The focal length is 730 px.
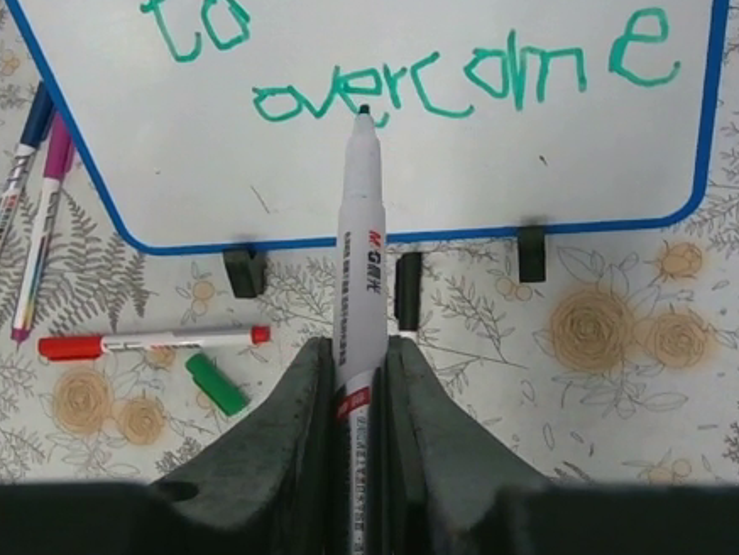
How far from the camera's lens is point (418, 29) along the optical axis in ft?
0.99

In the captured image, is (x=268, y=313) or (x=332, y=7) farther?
(x=268, y=313)

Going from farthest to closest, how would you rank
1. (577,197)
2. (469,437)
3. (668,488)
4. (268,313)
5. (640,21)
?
(268,313) > (577,197) > (640,21) > (469,437) > (668,488)

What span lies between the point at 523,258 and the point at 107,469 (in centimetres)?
26.3

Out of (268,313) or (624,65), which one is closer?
(624,65)

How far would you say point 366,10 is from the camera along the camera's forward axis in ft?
0.98

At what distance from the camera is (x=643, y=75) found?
11.90 inches

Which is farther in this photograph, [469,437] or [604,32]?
[604,32]

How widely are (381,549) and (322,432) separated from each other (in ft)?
0.06

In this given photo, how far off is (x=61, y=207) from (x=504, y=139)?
0.913ft

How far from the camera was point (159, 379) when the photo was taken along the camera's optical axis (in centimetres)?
42.0

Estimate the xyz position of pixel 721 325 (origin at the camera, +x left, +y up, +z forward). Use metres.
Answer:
(-0.172, -0.024, 0.359)

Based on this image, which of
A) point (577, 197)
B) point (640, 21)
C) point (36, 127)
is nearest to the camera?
point (640, 21)

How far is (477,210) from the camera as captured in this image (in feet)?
1.18

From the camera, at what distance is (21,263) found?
0.45 m

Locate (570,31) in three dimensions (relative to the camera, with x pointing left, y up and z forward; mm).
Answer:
(-82, 100, 294)

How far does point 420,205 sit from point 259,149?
83 millimetres

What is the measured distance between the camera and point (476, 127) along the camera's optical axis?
0.33 meters

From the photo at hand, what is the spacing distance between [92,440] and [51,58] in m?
0.22

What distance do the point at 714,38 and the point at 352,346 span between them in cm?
23.6

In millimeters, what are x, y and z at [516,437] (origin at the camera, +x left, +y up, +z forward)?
(-75, -81, 374)

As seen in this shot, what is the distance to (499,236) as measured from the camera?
1.208ft

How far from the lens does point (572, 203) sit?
1.144 ft
